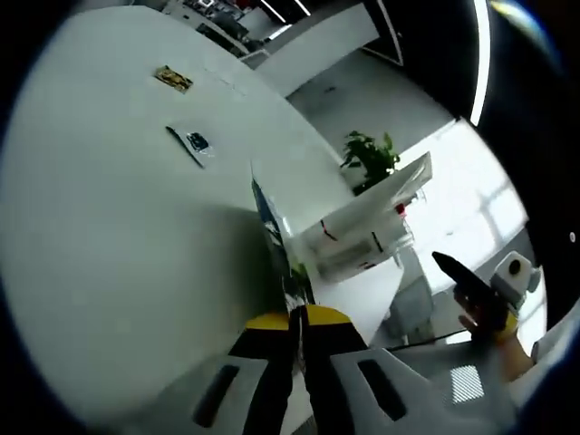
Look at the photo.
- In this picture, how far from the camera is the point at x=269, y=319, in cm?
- 8.9 cm
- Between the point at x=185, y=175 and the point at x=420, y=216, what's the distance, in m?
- 2.421 m
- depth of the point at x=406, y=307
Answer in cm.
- 122.7 cm
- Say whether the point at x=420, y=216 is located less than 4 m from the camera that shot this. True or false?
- true
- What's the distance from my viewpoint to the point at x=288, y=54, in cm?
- 196.7 cm
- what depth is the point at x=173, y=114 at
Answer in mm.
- 159 mm
